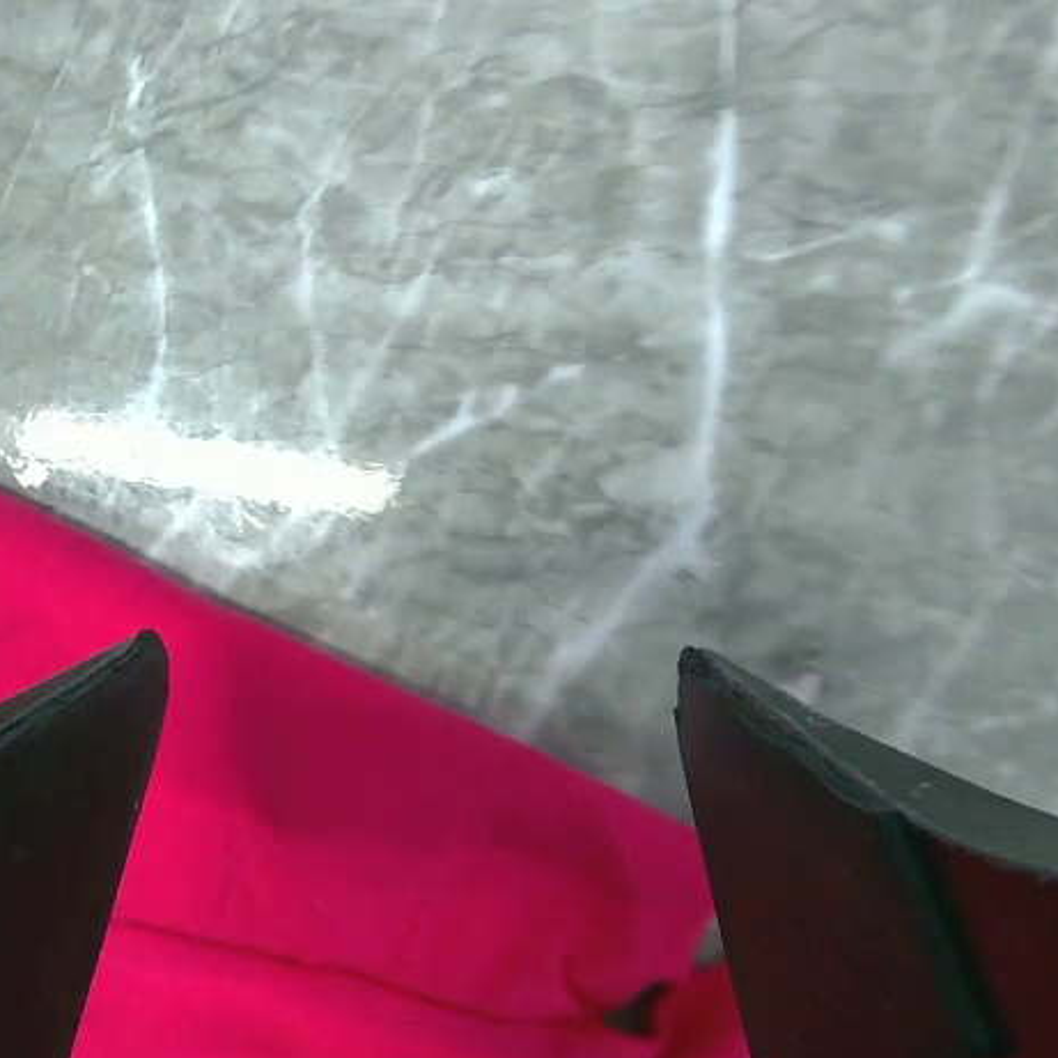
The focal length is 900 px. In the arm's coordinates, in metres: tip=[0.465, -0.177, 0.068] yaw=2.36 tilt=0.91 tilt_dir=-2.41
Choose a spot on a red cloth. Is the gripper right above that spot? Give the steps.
Red cloth: pixel (377, 905)
Where the gripper would land: (414, 644)
Offset right in the image ~ -0.008 m
Offset up in the image ~ -0.057 m
Image right, in the arm's axes = (cos(yaw), sin(yaw)) = (cos(2.36), sin(2.36)) = (-0.710, 0.704)
Image up, in the arm's axes = (-sin(yaw), cos(yaw)) = (-0.704, -0.710)
Move = offset right * image right + offset up * image up = -0.008 * (-0.710, 0.704) + (-0.057) * (-0.704, -0.710) = (0.046, 0.035) m
Target = tip + move = (0.465, -0.177) + (0.046, 0.035) = (0.511, -0.142) m
Distance to move = sqrt(0.046**2 + 0.035**2) = 0.058 m
Lined up (within 0.02 m)? 0.058 >= 0.02, so no
